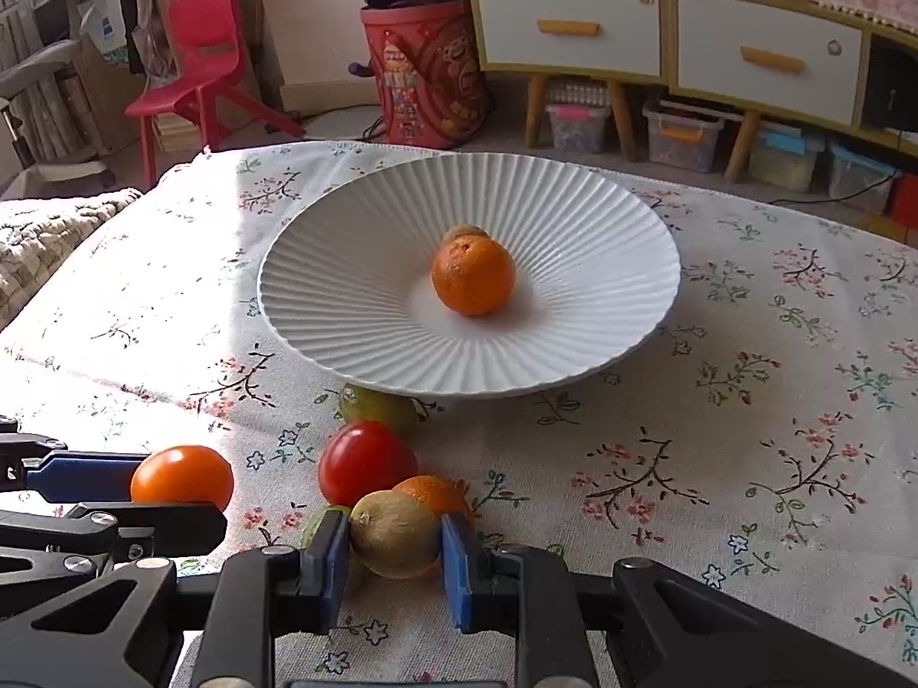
(1) Does the orange at column 472, row 268 exceed the width that fits between gripper fingers opened to 0.03 metres?
Solution: yes
(2) In camera-relative terms, what left/right, up/down and forward/back movement carries the white ribbed plate at column 344, row 288 to the position of the orange at column 472, row 268? Report lengths in meters.
Solution: right: 0.06 metres / up: 0.01 metres / back: 0.03 metres
